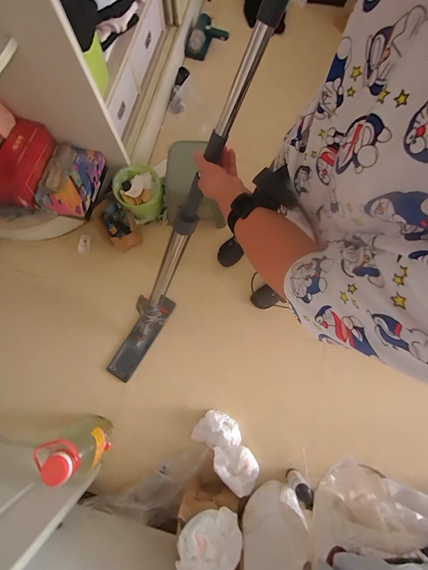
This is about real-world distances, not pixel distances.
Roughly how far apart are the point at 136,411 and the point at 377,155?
1264mm

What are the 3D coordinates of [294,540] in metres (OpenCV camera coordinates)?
(0.274, 0.875, 0.993)

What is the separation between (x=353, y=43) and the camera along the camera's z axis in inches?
9.83

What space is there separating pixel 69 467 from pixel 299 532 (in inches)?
32.36

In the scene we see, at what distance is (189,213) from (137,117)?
0.970 metres

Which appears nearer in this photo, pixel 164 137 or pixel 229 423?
pixel 229 423

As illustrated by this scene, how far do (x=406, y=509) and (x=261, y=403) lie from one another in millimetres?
596

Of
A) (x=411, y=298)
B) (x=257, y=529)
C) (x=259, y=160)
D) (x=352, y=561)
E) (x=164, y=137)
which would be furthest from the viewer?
(x=259, y=160)

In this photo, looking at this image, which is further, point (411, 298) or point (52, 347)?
point (52, 347)

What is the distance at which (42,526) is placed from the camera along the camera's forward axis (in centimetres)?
75.2

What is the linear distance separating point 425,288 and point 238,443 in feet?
3.818

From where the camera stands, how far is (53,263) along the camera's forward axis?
1.268m

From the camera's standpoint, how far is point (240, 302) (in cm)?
128.0

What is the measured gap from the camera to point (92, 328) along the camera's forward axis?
4.146 feet

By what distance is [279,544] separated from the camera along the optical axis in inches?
38.45

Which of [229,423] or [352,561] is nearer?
[352,561]

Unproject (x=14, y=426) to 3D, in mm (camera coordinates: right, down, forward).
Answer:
(-838, 592, 1143)

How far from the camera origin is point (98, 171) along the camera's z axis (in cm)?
110.4

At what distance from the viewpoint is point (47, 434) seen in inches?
44.91

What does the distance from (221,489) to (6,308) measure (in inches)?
47.52

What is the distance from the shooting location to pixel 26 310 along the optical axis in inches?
48.77

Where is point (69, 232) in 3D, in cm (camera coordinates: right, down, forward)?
(-70.4, -25.7, 128.7)

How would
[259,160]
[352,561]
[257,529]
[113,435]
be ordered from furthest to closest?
[259,160]
[113,435]
[257,529]
[352,561]
